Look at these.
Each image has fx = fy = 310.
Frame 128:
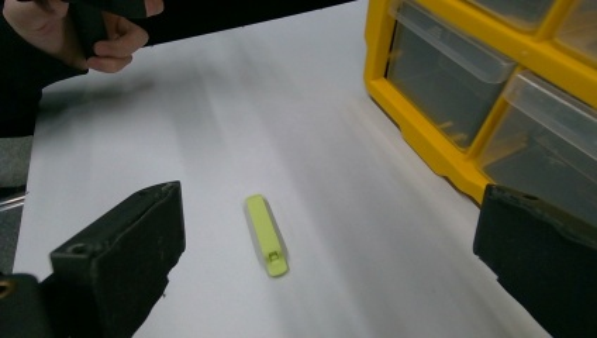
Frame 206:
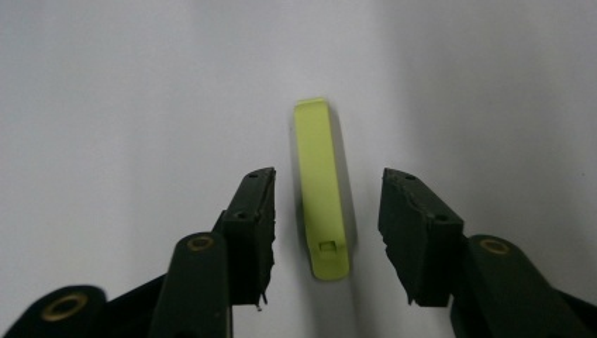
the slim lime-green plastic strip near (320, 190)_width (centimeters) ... 1.4
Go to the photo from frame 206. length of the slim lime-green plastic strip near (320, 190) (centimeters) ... 6.9
